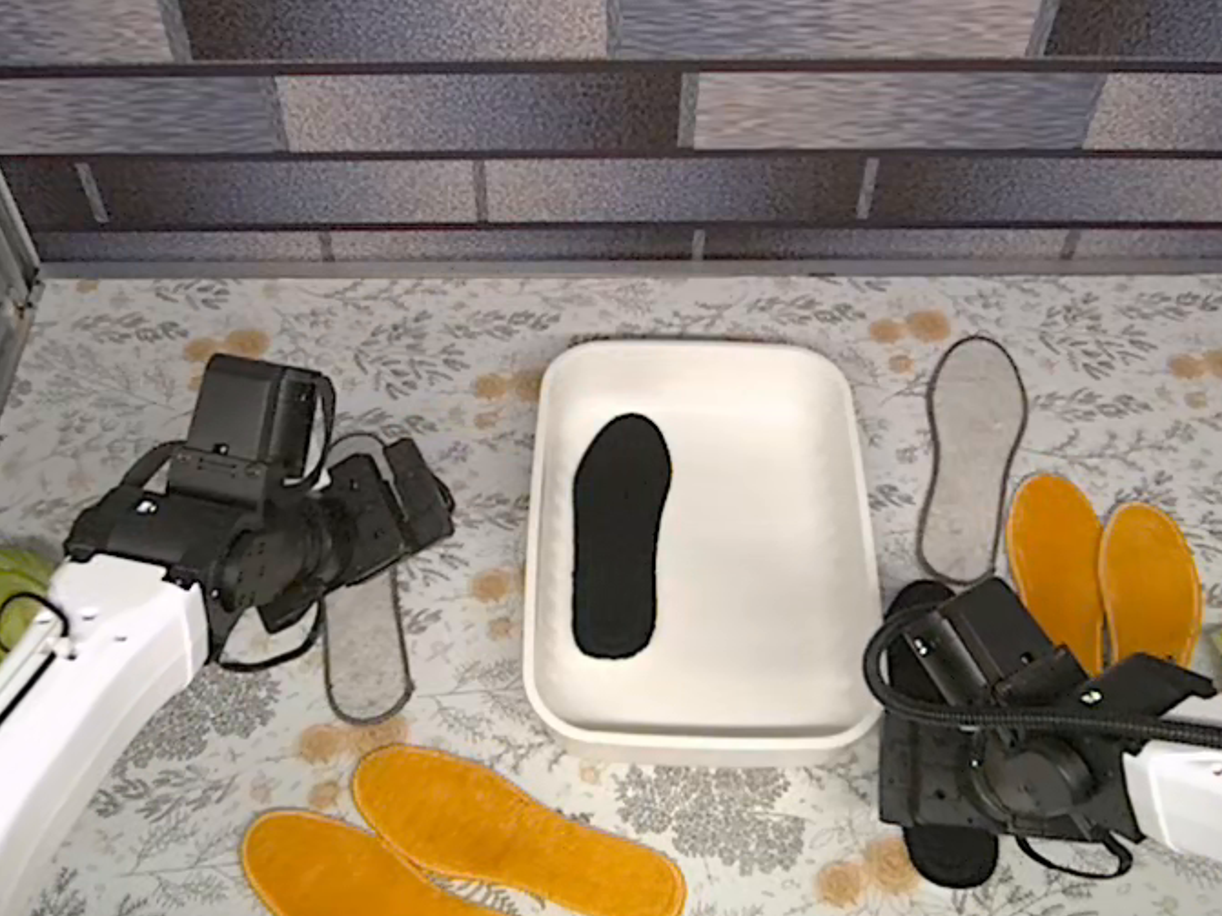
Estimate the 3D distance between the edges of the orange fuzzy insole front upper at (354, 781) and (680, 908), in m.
0.238
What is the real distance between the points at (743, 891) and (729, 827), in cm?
4.2
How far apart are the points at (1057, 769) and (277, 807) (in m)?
0.529
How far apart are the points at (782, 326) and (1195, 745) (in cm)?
64.8
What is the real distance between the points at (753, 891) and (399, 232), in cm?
68.1
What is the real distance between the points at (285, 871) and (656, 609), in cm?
31.7
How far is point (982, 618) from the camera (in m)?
0.708
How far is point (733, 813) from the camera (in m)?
0.909
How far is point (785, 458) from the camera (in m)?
1.093
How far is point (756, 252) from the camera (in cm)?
127.1
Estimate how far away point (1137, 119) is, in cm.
115.8
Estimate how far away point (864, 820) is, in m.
0.905
